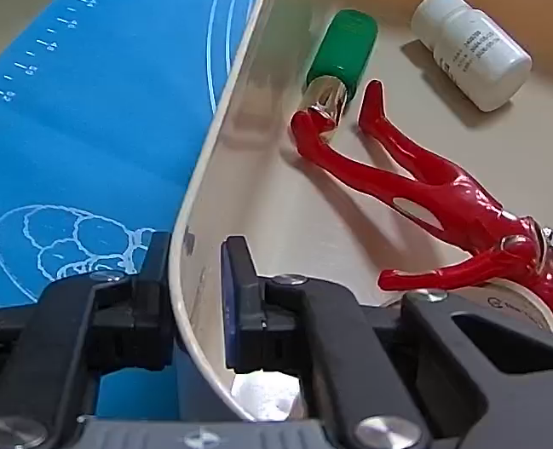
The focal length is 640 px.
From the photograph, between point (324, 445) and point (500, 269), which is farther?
point (500, 269)

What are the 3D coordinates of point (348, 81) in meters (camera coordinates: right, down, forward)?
(0.033, -0.065, 0.284)

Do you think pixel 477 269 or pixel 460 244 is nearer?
pixel 477 269

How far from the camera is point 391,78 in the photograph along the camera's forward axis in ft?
1.02

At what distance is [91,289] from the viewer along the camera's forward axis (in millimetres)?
98

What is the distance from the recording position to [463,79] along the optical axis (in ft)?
0.98

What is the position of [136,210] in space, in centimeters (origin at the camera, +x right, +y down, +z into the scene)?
(-5.7, -0.5, 25.5)

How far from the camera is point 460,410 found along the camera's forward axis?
0.246ft

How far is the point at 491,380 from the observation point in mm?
72

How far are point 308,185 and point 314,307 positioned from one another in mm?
175

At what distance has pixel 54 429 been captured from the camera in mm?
62

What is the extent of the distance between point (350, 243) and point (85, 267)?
4.11 inches

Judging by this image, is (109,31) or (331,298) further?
(109,31)

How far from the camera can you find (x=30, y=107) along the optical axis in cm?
27.3

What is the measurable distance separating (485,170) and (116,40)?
0.636 ft

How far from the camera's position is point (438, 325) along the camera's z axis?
0.09 meters

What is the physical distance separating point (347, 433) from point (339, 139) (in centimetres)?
22.7

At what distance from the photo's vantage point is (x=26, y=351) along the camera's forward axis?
0.08 meters

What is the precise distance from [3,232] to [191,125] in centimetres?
9.7

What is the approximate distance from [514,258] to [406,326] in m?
0.11

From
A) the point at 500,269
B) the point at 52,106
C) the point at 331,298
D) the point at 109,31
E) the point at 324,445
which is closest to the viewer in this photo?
the point at 324,445

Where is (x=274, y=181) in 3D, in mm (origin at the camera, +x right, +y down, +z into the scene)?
(-1, -18, 261)

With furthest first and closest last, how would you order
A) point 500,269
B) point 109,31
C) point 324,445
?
point 109,31 > point 500,269 > point 324,445
